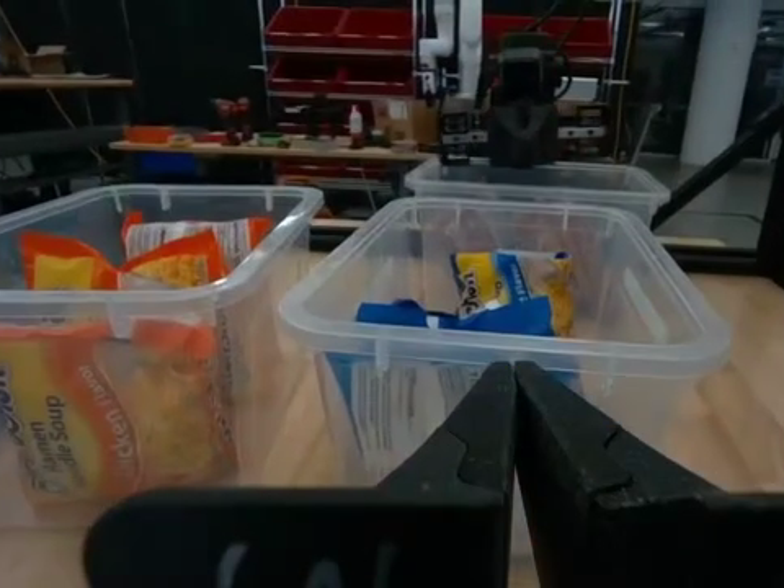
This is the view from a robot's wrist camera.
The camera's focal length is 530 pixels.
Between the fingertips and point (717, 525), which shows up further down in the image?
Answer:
point (717, 525)
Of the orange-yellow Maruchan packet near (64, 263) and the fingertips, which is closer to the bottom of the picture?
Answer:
the fingertips
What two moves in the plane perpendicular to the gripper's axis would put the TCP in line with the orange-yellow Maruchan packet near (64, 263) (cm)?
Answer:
25.6 cm to the left, then 3.2 cm down
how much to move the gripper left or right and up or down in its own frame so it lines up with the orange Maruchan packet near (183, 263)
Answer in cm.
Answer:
19.7 cm to the left, then 3.8 cm down
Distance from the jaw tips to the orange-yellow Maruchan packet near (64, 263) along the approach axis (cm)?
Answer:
20.6 cm
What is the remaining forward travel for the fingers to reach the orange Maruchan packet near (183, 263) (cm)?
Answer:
22.9 cm
